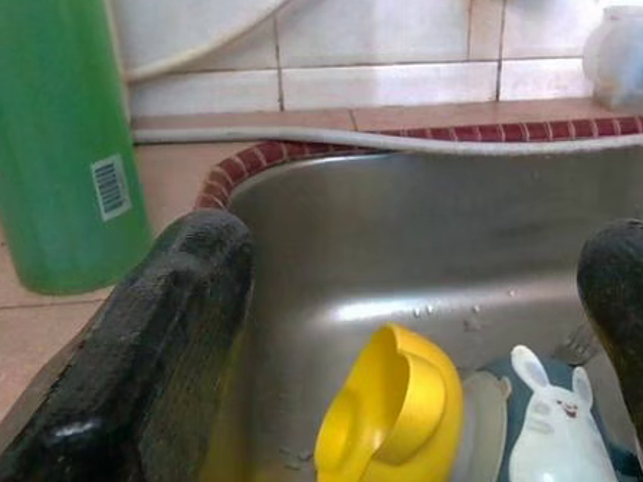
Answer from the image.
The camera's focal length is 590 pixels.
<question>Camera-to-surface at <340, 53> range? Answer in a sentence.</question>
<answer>The camera sees the surface at <340, 53> at a depth of 47 centimeters.</answer>
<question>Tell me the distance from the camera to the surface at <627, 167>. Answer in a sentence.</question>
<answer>Seen from the camera, the surface at <627, 167> lies at a depth of 43 centimeters.</answer>
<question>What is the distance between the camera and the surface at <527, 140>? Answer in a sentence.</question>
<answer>The z-distance from the camera to the surface at <527, 140> is 43 centimeters.</answer>
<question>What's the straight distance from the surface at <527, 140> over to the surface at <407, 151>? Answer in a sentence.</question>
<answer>From the surface at <527, 140> to the surface at <407, 151> it is 10 centimeters.</answer>
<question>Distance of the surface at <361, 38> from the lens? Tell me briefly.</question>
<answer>The surface at <361, 38> is at a depth of 46 centimeters.</answer>
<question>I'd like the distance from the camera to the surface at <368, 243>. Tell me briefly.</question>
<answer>The surface at <368, 243> sits 45 centimeters from the camera.</answer>
